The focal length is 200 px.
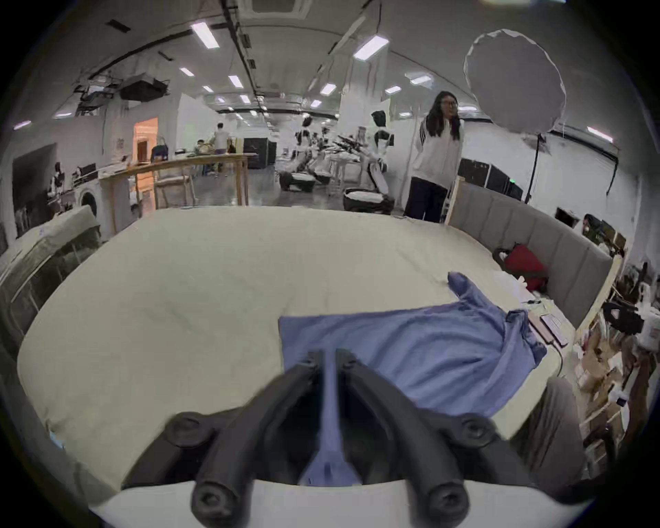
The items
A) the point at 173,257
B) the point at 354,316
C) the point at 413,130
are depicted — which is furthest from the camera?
the point at 413,130

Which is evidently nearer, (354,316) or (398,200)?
(354,316)

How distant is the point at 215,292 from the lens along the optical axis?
1.225ft

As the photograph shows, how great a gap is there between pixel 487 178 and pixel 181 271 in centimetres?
465.5

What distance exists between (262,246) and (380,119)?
2.541m

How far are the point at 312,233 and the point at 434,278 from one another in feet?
1.511

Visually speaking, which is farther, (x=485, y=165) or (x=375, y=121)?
(x=485, y=165)

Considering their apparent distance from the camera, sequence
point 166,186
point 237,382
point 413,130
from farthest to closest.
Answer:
point 413,130, point 166,186, point 237,382

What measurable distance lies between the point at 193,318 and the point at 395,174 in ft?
12.687

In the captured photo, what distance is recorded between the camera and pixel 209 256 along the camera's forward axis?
495mm

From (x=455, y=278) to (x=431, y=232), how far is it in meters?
0.584

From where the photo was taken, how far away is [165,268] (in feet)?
1.344

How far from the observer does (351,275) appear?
0.508 metres

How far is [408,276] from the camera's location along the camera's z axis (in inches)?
21.36

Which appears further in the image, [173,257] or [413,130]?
[413,130]

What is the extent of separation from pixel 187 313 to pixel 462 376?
0.518m

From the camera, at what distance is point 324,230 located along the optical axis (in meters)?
0.783

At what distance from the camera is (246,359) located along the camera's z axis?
26.0 centimetres

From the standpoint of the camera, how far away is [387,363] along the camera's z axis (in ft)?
0.926

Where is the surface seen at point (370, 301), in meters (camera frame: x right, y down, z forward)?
(0.089, 0.083, 0.423)

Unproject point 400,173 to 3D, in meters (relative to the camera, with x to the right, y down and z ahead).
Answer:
(1.310, -1.694, 3.224)

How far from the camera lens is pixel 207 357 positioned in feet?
0.801

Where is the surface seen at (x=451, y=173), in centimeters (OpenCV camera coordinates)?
(101.4, -76.4, 131.7)
